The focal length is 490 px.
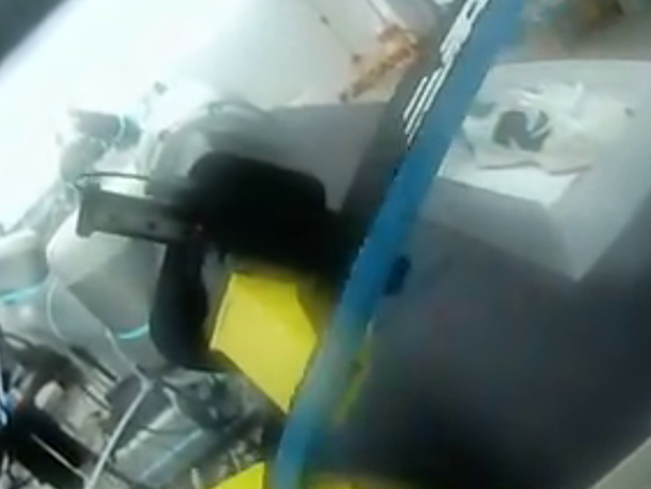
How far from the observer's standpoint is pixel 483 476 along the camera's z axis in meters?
0.366

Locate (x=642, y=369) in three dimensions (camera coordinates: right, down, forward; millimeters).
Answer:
(268, 97, 338)

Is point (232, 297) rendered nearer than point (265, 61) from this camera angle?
Yes

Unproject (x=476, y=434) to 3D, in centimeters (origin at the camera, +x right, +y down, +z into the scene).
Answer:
(13.9, 16.9, 40.5)

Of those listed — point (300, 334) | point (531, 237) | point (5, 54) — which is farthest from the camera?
point (5, 54)

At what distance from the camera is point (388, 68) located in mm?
4792

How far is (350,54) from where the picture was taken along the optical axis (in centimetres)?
465.7

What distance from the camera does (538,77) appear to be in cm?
65.5

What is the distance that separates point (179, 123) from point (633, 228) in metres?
0.457

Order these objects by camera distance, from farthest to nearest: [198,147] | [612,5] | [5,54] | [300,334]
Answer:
[5,54], [612,5], [198,147], [300,334]

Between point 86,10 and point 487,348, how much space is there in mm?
4631

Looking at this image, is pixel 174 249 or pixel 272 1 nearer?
pixel 174 249

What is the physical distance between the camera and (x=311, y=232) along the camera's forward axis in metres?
0.207

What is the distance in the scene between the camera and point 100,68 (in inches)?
154.60

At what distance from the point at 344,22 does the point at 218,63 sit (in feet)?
4.309

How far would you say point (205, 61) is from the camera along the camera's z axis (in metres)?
4.231

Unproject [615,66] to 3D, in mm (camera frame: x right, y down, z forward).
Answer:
(379, -239, 528)

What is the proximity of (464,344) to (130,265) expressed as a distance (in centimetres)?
34.8

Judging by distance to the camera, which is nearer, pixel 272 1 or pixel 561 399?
pixel 561 399

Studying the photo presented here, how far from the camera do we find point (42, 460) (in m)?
2.078

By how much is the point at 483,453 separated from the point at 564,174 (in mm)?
394

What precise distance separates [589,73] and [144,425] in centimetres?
191.0

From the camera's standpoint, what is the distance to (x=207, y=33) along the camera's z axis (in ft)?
13.725
